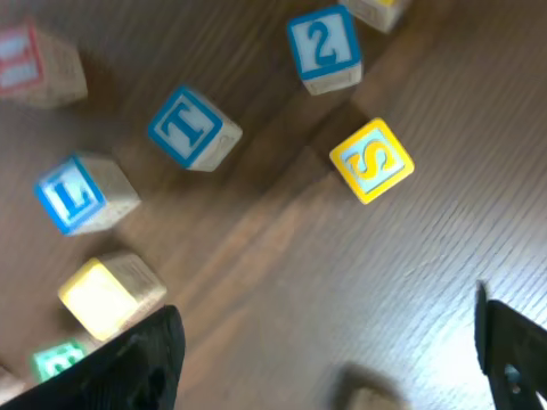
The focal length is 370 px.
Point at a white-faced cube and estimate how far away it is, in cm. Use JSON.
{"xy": [195, 132], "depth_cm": 18.0}
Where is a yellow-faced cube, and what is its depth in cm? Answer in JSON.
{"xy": [372, 160], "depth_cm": 17.3}
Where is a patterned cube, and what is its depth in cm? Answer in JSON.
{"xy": [32, 62], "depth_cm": 18.5}
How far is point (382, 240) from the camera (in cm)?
20.5
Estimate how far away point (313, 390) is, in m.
0.211
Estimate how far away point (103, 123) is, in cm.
21.5
